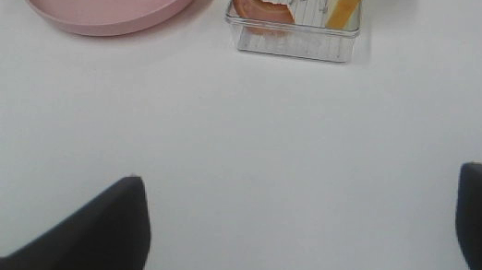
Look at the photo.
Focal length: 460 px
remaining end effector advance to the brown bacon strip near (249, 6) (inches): 14
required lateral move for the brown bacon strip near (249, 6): left
